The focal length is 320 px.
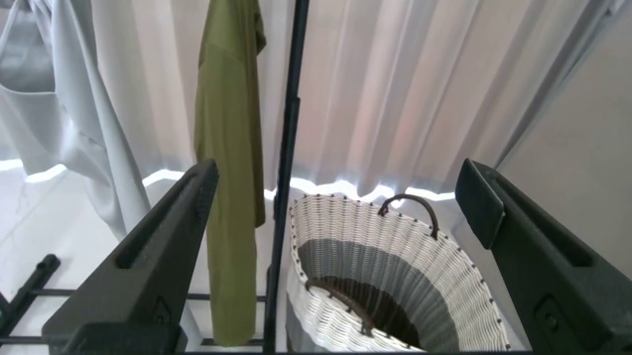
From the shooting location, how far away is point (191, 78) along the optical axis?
120.8 centimetres

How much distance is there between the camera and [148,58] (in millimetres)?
1157

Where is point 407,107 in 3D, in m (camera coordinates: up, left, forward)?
(0.290, -0.378, 1.320)

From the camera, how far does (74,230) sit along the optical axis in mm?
1161

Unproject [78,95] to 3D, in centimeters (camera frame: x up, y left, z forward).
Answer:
(10.1, 29.2, 38.9)

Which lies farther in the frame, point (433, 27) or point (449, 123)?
point (449, 123)

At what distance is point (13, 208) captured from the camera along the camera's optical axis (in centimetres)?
118.9

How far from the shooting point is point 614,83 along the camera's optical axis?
91.5 cm

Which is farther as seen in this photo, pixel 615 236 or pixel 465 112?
pixel 465 112

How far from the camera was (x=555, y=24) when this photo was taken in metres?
1.135

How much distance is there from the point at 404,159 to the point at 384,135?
177 millimetres

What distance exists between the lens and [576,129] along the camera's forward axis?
3.294 feet

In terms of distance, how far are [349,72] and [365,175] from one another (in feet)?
1.691

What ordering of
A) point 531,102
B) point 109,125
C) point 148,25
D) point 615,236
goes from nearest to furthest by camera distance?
point 109,125 < point 615,236 < point 148,25 < point 531,102

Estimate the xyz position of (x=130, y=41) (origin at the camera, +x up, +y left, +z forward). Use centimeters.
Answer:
(48.1, 65.4, 111.3)

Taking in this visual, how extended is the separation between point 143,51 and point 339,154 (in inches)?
34.60

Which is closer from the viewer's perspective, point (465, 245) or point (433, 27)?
point (433, 27)

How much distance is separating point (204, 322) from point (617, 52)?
57.62 inches

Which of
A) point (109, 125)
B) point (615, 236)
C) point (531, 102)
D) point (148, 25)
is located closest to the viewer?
point (109, 125)

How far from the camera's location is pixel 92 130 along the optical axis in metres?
0.420

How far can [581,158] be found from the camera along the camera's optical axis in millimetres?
973

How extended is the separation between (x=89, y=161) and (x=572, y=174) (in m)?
1.256

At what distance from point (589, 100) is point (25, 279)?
1.853 m
